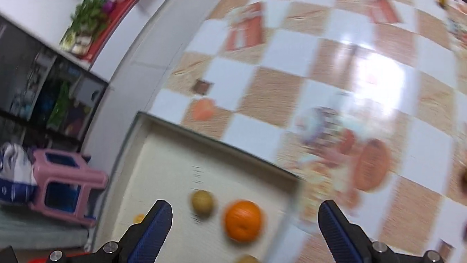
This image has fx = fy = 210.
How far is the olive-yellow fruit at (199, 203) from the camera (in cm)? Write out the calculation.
Physical span ≈ 2.3 cm
Endpoints: (191, 205), (214, 201)
Span in the image = √((214 - 191)² + (205 - 201)²) = 23 px
Depth = focal length · physical span / span in the image = 210 · 2.3 / 23 = 21.0 cm
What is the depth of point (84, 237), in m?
1.01
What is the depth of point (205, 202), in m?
0.20
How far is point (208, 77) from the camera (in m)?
0.27
